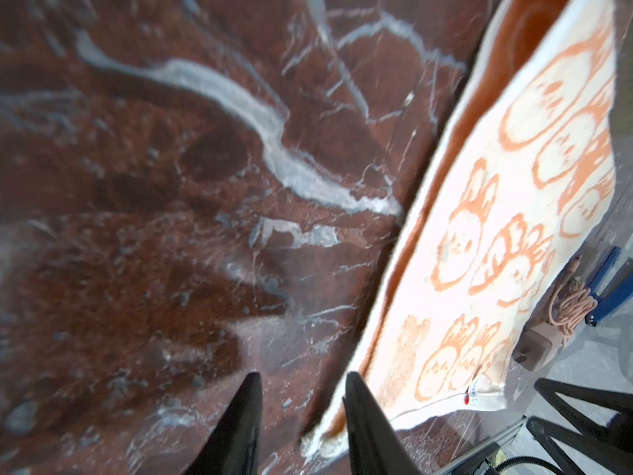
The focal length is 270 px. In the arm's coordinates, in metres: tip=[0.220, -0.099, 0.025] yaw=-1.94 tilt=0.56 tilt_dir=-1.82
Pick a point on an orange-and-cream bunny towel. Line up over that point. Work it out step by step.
Orange-and-cream bunny towel: at (517, 189)
Spot straight below the gripper: (276, 354)
Error right in the picture ≈ 0.157 m
Error up in the picture ≈ 0.046 m
Picture right, in the arm's axes = (cos(yaw), sin(yaw)) = (cos(-1.94), sin(-1.94)) = (-0.361, -0.933)
Picture up, in the arm's axes = (-sin(yaw), cos(yaw)) = (0.933, -0.361)
Move = error right * picture right + error up * picture up = 0.157 * (-0.361, -0.933) + 0.046 * (0.933, -0.361) = (-0.014, -0.163) m
Goal = tip + move = (0.220, -0.099) + (-0.014, -0.163) = (0.206, -0.262) m
Distance to move = sqrt((-0.014)^2 + (-0.163)^2) = 0.164 m
Lined up already (within 0.02 m)? 0.164 >= 0.02, so no
